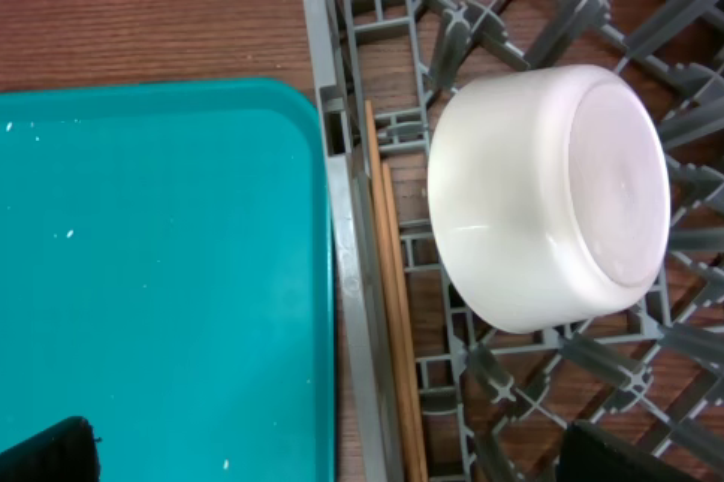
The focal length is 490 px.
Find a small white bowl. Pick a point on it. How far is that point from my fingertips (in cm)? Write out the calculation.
Where the fingertips would meet: pixel (325, 445), depth ≈ 9.5 cm
Small white bowl: pixel (548, 186), depth ≈ 16.8 cm
Ahead = object depth − fingertip depth = 16.8 − 9.5 = 7.3 cm
Right of the fingertips ≈ 7.7 cm
Down from the fingertips ≈ -6.3 cm
Total distance = √(ahead² + right² + down²) = √(7.3² + 7.7² + (-6.3)²) = 12.3 cm
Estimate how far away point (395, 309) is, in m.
0.265
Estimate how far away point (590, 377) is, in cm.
28.0
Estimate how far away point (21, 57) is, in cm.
33.3
